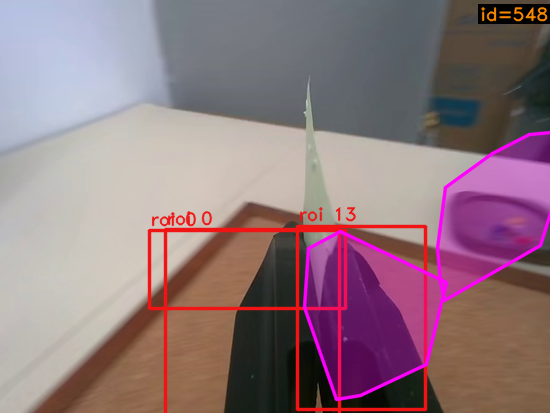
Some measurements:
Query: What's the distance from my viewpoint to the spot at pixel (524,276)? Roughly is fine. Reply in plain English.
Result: From the viewpoint of this photo, the spot at pixel (524,276) is 25 centimeters away.
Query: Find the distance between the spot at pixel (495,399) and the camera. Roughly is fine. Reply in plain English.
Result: From the lens, the spot at pixel (495,399) is about 18 centimeters away.
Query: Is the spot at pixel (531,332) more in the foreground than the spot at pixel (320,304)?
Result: No.
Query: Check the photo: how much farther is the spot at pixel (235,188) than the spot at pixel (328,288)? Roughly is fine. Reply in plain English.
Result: The spot at pixel (235,188) is farther from the camera than the spot at pixel (328,288) by 34 centimeters.
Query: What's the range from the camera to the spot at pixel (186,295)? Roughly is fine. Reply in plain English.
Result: The distance between the camera and the spot at pixel (186,295) comes out to 25 centimeters.
